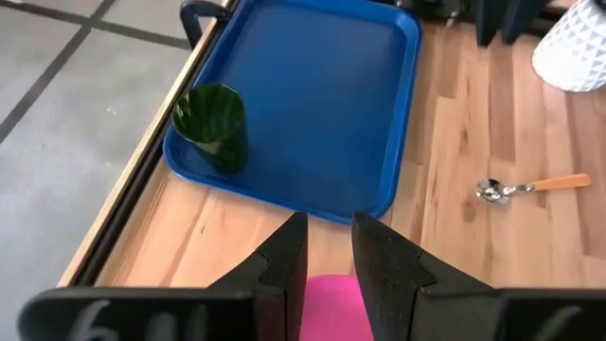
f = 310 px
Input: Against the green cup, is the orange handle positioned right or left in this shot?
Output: right
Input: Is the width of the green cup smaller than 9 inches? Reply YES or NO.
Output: YES
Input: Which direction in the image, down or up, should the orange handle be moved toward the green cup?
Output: up
